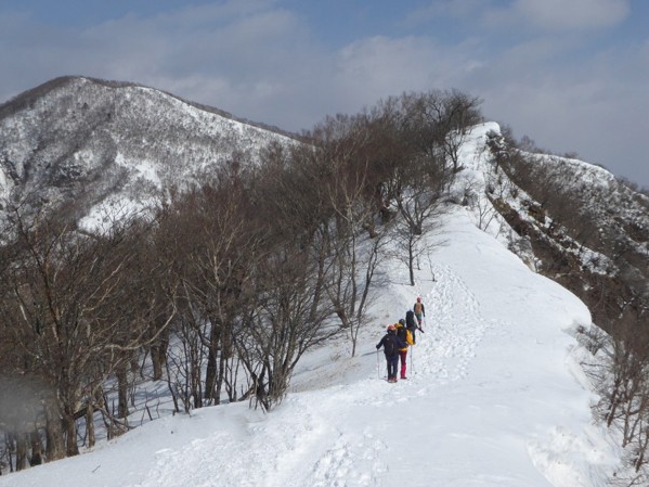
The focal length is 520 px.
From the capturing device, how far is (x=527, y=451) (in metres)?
11.1

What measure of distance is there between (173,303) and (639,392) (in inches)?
580

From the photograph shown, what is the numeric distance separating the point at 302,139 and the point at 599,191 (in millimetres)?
43443

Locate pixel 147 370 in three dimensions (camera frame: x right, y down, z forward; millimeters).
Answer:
(-9909, 7111, 29590)

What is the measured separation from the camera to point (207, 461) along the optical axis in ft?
32.9

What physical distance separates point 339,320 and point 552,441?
16.3 metres

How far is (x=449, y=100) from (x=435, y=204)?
15171 millimetres

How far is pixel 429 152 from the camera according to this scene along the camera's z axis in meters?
44.1

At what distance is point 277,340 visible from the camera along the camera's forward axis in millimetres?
14512

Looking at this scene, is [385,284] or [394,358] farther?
[385,284]

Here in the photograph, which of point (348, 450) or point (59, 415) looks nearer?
point (348, 450)

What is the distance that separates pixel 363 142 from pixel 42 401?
25.9m

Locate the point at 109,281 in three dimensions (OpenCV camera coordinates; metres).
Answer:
(-6.60, 1.16, 16.24)

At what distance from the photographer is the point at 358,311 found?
87.9ft

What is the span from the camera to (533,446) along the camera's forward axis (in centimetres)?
1160

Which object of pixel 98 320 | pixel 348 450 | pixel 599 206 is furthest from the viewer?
pixel 599 206

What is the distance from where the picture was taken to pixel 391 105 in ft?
159

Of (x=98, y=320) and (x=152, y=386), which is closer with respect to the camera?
(x=98, y=320)

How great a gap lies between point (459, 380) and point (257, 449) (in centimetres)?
742

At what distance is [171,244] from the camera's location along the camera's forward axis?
2268 cm

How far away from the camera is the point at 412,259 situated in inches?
1163

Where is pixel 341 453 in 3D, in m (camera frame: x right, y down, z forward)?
(0.33, 4.05, 10.07)

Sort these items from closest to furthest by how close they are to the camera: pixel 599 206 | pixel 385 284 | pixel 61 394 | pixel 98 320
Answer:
1. pixel 61 394
2. pixel 98 320
3. pixel 385 284
4. pixel 599 206
